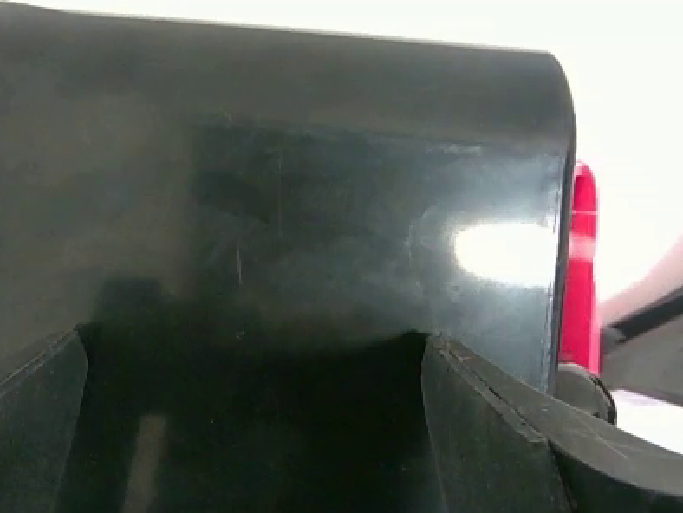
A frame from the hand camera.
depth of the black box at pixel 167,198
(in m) 0.145 metres
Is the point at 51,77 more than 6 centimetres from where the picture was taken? Yes
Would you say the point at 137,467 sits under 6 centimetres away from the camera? No
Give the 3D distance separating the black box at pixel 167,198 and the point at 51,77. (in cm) 3.6 centimetres
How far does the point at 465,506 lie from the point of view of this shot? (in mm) 121 millimetres
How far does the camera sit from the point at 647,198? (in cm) 34.8 centimetres
